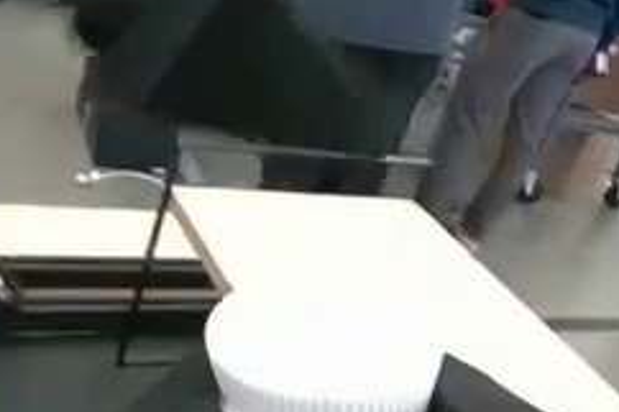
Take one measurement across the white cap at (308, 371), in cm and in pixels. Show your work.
True size ~ 2.5 cm
Edges: (213, 371), (438, 371)
Size in pixels = 438 - 213 = 225 px
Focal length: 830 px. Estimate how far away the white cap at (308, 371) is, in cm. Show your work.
Depth = focal length * true size / size in pixels = 830 * 2.5 / 225 = 9.2 cm
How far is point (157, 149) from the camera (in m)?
2.852
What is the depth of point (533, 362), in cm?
46.1
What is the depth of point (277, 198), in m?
0.555
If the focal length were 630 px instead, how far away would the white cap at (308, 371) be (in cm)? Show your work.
Depth = focal length * true size / size in pixels = 630 * 2.5 / 225 = 7.0 cm
